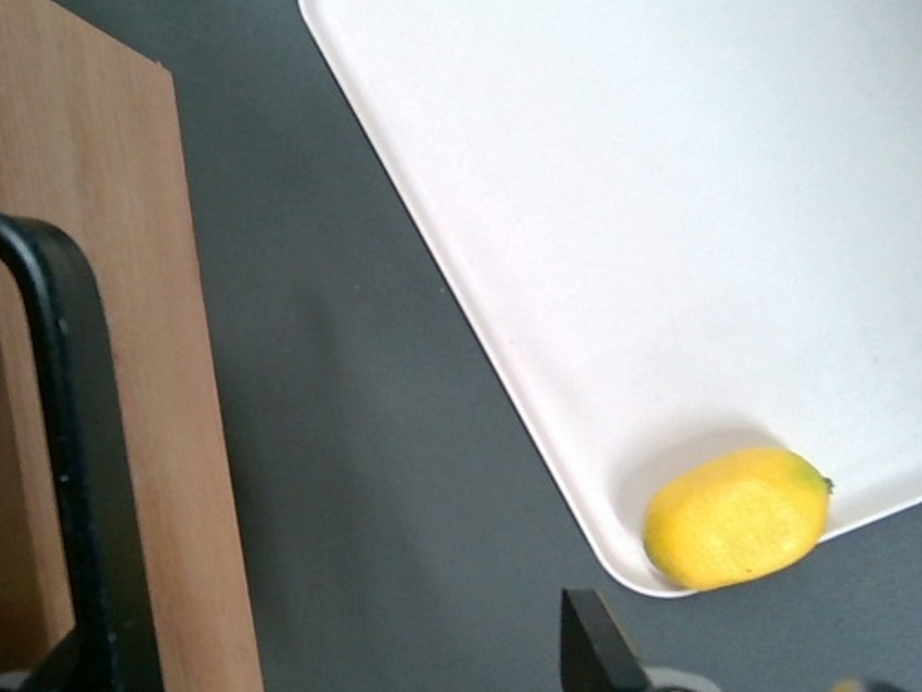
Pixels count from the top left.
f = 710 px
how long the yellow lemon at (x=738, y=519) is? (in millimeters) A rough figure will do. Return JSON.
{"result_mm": 83}
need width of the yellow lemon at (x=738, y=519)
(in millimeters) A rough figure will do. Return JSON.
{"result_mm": 52}
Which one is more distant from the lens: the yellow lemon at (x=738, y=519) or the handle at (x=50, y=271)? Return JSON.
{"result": "yellow lemon"}
